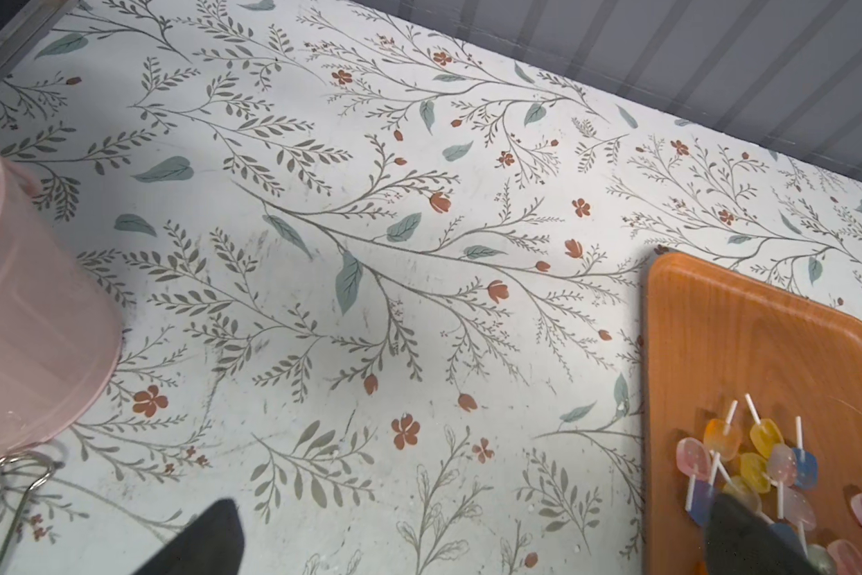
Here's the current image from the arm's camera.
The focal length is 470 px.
Input: how far is the hand from the tiny translucent lollipop candies @ [762, 474] at the finger tips
(in centimetres) Round it.
Output: It's 28 cm.
